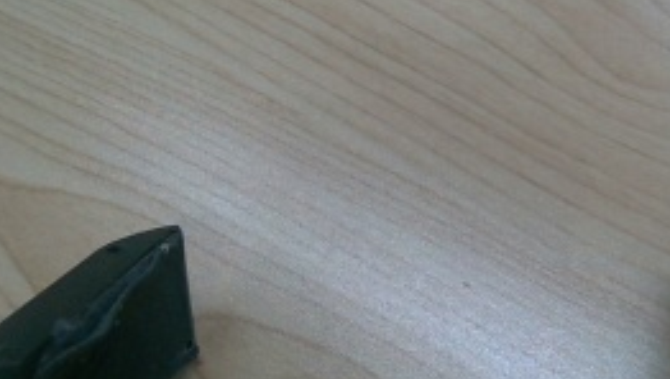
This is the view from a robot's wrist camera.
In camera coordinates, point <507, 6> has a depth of 5.3 inches.
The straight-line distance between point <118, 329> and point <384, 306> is 1.9 inches.
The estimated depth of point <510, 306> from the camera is 3.8 inches.
